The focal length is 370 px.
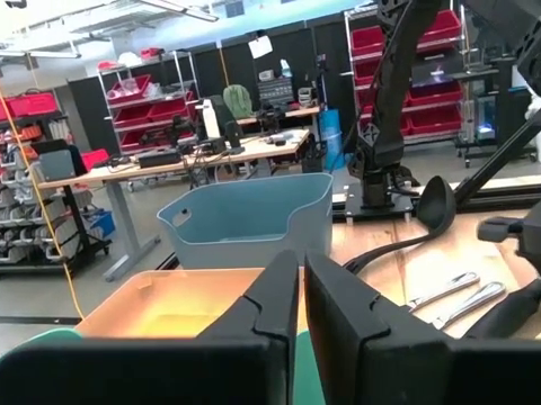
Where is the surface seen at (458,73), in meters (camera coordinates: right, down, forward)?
(1.916, -1.317, 3.729)

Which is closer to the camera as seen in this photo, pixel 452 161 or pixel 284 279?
pixel 284 279

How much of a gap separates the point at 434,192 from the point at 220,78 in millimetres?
4299

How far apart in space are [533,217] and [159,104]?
4654 millimetres

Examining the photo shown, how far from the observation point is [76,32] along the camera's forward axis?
4.67m

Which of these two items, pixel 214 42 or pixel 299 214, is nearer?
pixel 299 214

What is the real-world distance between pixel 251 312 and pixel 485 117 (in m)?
4.28

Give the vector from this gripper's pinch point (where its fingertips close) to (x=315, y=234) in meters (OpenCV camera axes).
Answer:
(0.057, 0.028, 0.437)

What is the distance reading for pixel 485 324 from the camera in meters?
0.37

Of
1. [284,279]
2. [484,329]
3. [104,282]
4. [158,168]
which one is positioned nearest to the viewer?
[284,279]

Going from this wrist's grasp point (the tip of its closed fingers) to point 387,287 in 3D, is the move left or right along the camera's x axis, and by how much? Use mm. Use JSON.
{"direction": "right", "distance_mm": 151}

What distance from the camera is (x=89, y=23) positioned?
4.61 metres

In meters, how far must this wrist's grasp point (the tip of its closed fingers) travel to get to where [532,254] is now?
0.38

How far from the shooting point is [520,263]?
1.630ft

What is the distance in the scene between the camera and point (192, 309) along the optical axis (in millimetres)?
509

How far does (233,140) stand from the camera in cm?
254.3

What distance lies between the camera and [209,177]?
249.7cm

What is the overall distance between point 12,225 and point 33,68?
9.266ft

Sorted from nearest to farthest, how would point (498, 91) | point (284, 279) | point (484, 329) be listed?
point (284, 279), point (484, 329), point (498, 91)

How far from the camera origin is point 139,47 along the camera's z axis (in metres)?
4.82

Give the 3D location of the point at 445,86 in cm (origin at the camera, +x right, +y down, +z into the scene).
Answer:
(189.3, -126.0, 394.8)

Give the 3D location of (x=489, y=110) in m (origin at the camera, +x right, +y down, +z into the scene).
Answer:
(2.178, -0.912, 3.624)

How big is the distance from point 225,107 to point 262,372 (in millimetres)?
3099

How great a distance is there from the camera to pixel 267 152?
2191mm

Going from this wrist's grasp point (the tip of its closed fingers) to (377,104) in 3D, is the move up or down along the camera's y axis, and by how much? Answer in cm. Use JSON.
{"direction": "up", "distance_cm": 18.6}

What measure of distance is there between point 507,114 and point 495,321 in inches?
149.74

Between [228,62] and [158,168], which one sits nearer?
[158,168]
